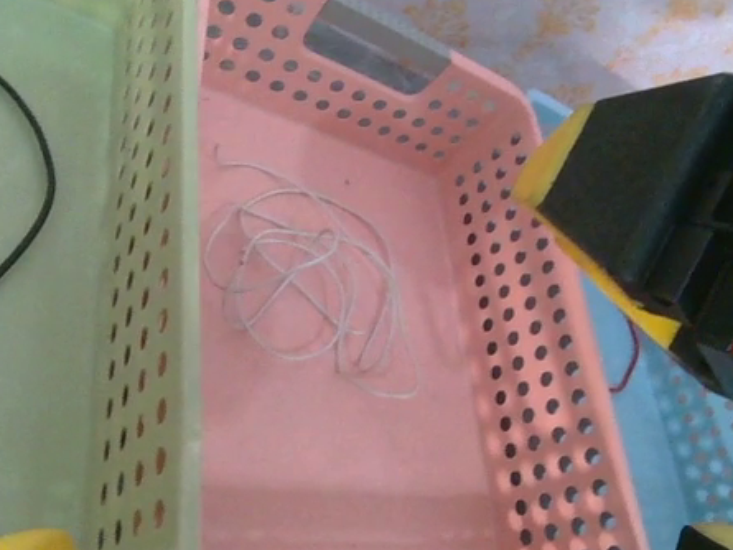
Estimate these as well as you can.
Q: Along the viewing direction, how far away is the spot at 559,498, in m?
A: about 0.308 m
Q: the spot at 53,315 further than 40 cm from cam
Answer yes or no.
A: no
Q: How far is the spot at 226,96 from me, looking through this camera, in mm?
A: about 362 mm
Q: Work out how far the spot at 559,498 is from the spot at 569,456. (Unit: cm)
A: about 2.1 cm
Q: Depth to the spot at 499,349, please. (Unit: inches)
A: about 14.3 in
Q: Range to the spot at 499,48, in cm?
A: about 50.2 cm
